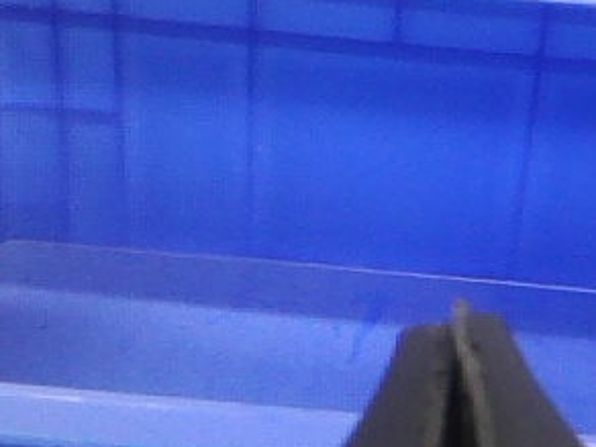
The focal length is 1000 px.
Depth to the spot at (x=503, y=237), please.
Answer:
About 51.6 cm
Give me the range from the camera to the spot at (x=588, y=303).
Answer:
About 51.5 cm
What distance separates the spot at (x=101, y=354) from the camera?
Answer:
About 47.1 cm
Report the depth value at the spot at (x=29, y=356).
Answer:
About 47.1 cm
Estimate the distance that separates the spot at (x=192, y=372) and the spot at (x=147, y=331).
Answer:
About 3.6 cm
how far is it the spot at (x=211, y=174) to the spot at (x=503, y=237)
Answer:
About 15.3 cm
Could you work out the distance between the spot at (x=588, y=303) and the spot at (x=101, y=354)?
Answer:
About 24.1 cm
